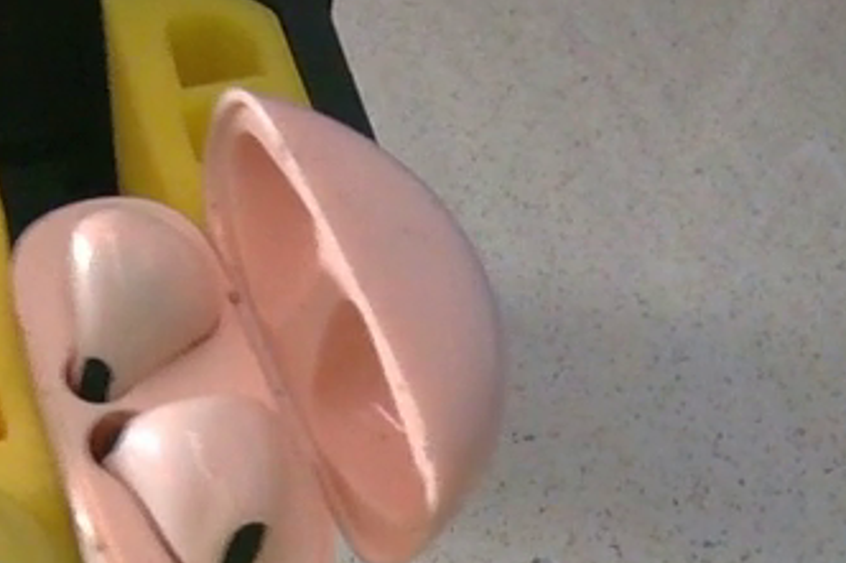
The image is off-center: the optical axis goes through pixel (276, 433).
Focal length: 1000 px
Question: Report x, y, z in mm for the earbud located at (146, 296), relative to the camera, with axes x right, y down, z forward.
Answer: -12, -12, 89

